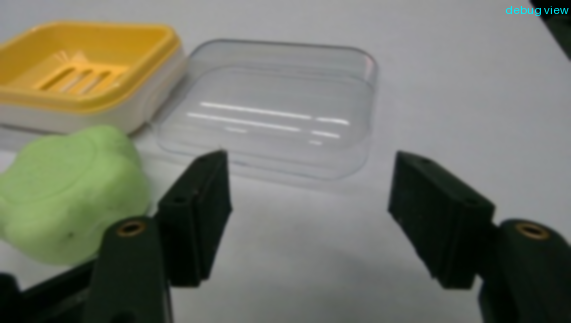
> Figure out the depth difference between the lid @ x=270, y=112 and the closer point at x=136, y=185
59 millimeters
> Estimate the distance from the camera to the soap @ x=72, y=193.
115 millimeters
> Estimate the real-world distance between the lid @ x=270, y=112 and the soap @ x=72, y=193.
113 millimeters
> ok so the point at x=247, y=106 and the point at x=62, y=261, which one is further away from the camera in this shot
The point at x=247, y=106
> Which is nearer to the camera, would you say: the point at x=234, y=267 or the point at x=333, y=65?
The point at x=234, y=267
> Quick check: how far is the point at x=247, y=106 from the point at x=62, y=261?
126 millimeters
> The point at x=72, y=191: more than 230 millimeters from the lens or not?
No
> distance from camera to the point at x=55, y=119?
168 millimeters
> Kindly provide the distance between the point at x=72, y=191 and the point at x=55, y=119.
81 millimeters
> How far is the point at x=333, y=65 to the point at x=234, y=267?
159 millimeters
